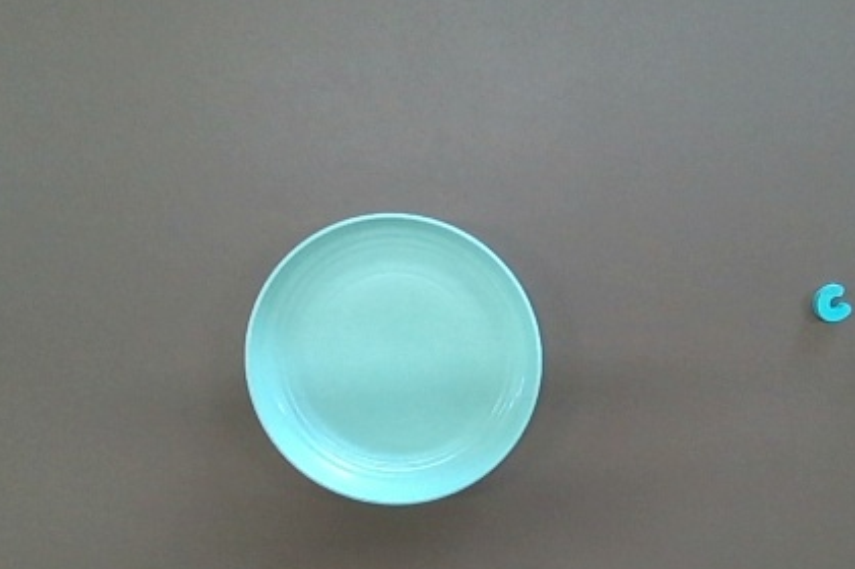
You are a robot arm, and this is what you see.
Determine the physical width of the green plate. Report lengths in meters. Number only. 0.196
distance camera the green plate
Report lengths in meters. Number only. 0.540
